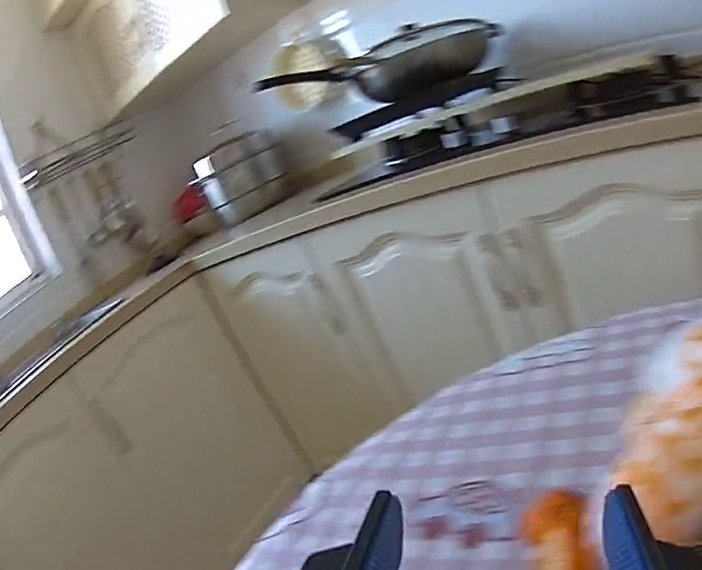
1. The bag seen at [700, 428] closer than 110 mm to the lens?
nope
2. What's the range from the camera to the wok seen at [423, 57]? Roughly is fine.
approximately 1039 mm
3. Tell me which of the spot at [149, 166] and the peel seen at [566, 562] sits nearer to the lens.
the peel seen at [566, 562]
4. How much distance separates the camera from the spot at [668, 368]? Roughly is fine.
approximately 209 mm
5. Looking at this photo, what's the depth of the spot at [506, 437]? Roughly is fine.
approximately 315 mm
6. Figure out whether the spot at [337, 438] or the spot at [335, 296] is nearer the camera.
the spot at [335, 296]
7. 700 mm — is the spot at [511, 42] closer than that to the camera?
nope
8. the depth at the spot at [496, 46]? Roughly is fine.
approximately 1257 mm
